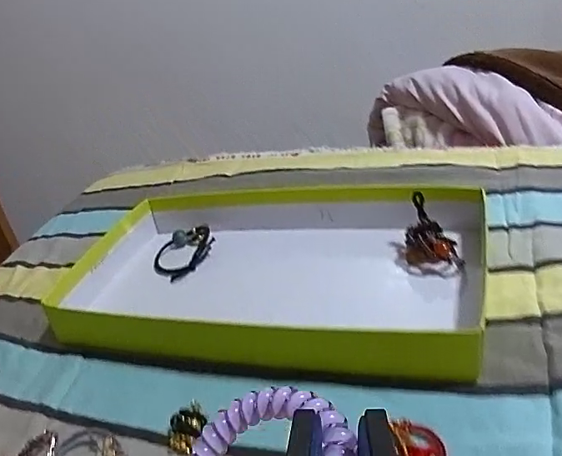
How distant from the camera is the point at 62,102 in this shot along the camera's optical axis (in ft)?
4.24

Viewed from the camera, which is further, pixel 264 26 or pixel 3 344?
pixel 264 26

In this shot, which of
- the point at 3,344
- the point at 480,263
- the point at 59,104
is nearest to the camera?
the point at 480,263

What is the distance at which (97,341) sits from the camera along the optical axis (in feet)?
1.02

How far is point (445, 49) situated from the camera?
141.2 centimetres

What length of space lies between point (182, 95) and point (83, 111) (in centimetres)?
27.5

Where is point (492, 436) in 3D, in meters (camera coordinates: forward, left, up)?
(0.200, -0.093, -0.091)

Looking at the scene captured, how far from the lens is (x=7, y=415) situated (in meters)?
0.28

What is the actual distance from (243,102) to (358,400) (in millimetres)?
1237

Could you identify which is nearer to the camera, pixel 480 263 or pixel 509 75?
pixel 480 263

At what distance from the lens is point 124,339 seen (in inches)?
11.77

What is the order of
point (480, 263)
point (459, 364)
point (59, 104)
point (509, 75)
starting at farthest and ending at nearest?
point (59, 104) → point (509, 75) → point (480, 263) → point (459, 364)

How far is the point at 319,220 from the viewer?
1.272 feet

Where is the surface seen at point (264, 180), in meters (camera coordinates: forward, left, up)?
(0.489, 0.016, 0.045)

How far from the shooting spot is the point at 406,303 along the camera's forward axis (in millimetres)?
292

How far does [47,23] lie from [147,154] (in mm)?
473

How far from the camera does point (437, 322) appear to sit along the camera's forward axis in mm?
271

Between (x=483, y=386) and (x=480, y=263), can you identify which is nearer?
(x=483, y=386)

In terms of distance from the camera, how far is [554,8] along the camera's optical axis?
1397mm

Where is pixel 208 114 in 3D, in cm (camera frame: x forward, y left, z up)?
(138.3, 20.2, 31.3)

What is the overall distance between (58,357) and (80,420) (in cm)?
7.0

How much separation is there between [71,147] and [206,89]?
1.341 ft

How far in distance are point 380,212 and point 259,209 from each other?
9.5 cm
